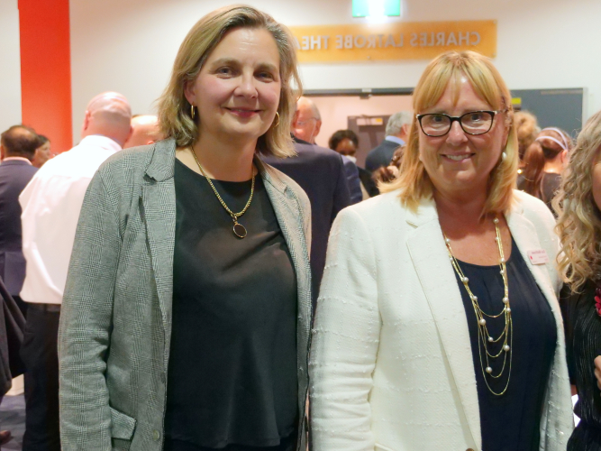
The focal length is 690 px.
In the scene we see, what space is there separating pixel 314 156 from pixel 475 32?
466cm

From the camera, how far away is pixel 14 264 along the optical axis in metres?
4.37

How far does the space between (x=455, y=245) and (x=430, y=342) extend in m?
0.29

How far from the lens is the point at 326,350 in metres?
1.61

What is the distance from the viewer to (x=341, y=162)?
3.26m

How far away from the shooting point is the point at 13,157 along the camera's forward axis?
4.84 m

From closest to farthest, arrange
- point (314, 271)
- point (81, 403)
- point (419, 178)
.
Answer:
point (81, 403), point (419, 178), point (314, 271)

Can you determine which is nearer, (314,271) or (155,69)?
(314,271)

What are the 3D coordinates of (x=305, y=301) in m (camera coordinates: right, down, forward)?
(0.01, 0.18, 1.68)

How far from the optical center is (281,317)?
1635 mm

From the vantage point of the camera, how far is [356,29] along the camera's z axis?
7.31 meters

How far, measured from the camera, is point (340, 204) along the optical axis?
10.9 ft

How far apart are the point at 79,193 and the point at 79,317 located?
1.83m

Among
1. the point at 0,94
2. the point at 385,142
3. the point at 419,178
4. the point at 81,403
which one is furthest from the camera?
the point at 0,94

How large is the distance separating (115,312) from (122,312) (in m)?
0.02

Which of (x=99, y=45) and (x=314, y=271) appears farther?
(x=99, y=45)

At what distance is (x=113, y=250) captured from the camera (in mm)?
1516

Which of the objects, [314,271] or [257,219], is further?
[314,271]

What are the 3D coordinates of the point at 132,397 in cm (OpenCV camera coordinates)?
(-37, 38, 154)

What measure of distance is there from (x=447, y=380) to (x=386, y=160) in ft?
11.8

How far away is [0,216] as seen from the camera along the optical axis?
4373 mm

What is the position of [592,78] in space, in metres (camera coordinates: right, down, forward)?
(2.95, -1.48, 7.14)

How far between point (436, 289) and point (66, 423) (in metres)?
0.88
